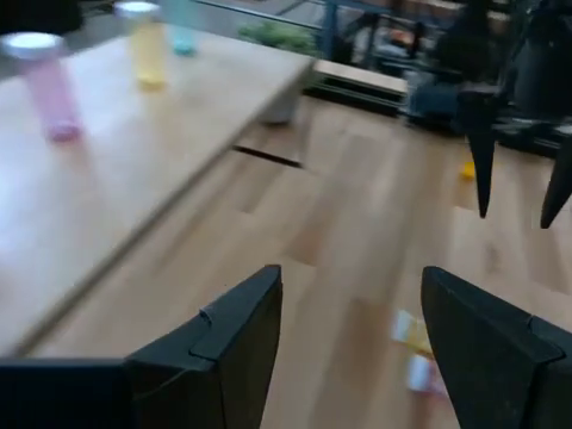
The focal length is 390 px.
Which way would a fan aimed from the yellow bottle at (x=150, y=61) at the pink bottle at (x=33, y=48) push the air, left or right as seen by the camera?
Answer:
left
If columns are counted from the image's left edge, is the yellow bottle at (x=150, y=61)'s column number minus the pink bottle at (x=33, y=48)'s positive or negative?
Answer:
positive
